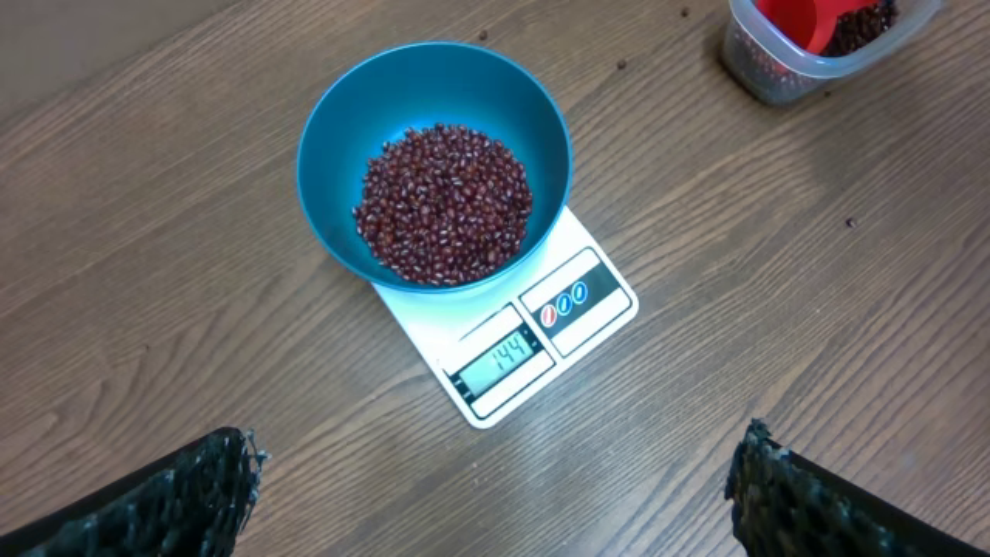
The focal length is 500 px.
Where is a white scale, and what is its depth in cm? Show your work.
Position in the image: (500, 334)
Edges: (425, 361), (596, 243)
Apparent size = sqrt((596 - 425)**2 + (361 - 243)**2) = 208 px
Actual size ~ 15.1 cm
Distance = focal length * actual size / apparent size = 500 * 15.1 / 208 = 36.3 cm
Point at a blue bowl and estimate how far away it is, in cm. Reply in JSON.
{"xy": [424, 84], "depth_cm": 34.8}
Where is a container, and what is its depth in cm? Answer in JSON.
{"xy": [781, 71], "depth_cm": 38.0}
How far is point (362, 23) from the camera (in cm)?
45.1
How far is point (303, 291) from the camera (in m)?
0.386
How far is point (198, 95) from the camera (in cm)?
43.1
